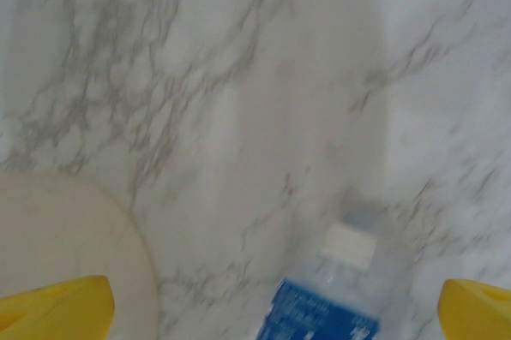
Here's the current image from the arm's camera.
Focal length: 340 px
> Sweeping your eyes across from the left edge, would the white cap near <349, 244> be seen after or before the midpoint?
after
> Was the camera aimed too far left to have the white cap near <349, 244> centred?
yes
